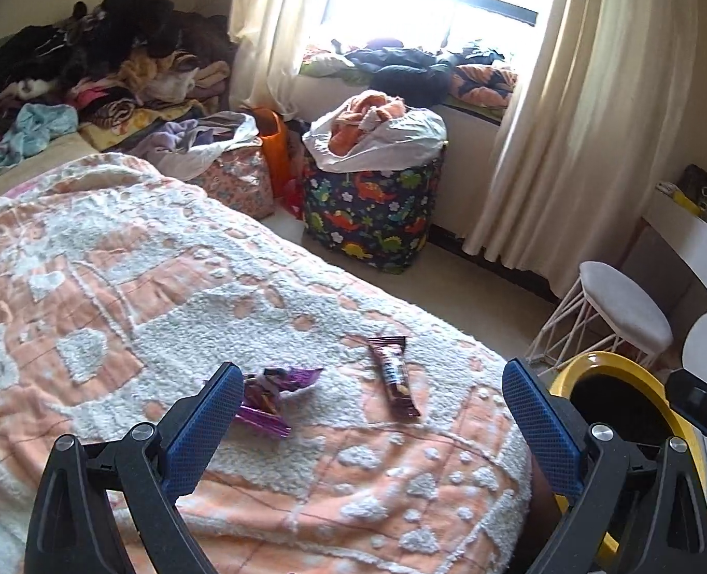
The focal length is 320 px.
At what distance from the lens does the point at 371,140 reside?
94.5 cm

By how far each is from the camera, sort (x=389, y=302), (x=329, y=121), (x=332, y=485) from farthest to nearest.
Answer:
(x=329, y=121) > (x=389, y=302) > (x=332, y=485)

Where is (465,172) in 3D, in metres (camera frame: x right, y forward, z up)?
(0.468, 1.223, 0.480)

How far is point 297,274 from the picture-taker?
12.54 inches

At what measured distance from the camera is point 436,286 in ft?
4.050

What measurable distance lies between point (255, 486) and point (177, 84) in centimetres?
162.3

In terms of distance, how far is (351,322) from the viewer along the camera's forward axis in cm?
28.7

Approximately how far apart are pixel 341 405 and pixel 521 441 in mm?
161

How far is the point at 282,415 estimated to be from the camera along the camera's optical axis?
0.648 feet

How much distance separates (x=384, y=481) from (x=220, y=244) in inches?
10.81

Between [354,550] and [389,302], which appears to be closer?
[354,550]

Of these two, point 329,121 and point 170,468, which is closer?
point 170,468

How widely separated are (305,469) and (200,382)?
96mm

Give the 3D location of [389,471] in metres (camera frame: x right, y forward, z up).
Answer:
(0.022, 0.182, -0.120)

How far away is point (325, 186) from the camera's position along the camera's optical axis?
1.097m

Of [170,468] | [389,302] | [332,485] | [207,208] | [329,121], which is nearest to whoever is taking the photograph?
[170,468]

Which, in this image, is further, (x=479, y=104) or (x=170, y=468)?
(x=479, y=104)

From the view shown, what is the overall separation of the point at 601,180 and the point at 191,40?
6.320 ft

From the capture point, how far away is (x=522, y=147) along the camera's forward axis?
0.955 metres

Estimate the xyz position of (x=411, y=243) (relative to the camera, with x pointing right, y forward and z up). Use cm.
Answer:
(21.8, 119.1, 16.6)

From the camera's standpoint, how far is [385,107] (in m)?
0.944

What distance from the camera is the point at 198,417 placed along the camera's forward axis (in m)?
0.076

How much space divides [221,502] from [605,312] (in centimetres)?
78.6
